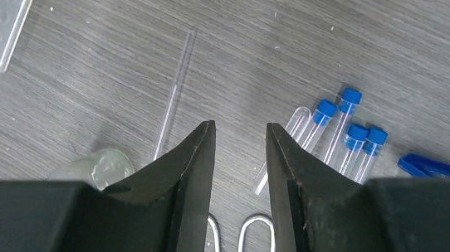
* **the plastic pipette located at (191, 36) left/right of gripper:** left
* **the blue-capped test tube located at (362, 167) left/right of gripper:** right
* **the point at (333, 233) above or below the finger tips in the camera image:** below
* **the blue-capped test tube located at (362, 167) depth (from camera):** 9 inches
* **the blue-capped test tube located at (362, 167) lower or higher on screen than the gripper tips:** lower
